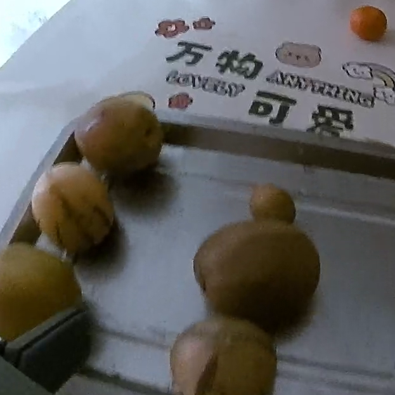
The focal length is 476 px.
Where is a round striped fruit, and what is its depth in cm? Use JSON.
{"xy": [222, 362], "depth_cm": 20.2}
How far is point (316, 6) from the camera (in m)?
0.440
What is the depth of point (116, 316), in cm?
26.3
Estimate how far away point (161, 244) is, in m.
0.292
